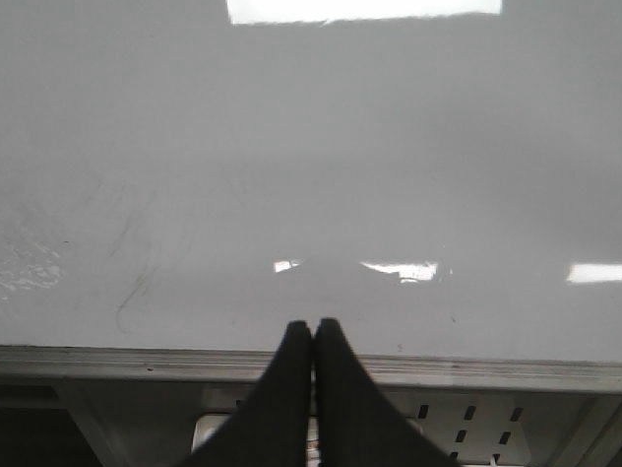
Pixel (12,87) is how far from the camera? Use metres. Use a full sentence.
Looking through the camera, pixel (12,87) is about 0.314 m away.
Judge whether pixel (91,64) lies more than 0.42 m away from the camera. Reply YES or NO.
NO
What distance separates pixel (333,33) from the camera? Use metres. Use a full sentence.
From the viewpoint of this photo, pixel (333,33) is 0.302 m away.
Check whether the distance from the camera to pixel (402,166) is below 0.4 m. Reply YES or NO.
YES
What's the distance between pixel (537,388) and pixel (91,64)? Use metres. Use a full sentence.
The straight-line distance between pixel (537,388) and pixel (91,64) is 0.348 m.
